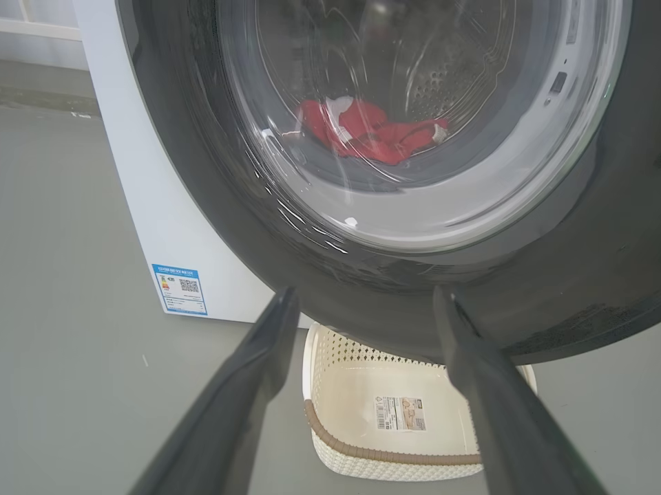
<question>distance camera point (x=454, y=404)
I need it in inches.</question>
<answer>20.9 in</answer>
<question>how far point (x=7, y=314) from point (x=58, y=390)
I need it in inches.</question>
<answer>7.8 in</answer>
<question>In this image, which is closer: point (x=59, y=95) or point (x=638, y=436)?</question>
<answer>Point (x=638, y=436)</answer>
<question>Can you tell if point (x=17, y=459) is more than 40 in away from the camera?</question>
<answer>No</answer>
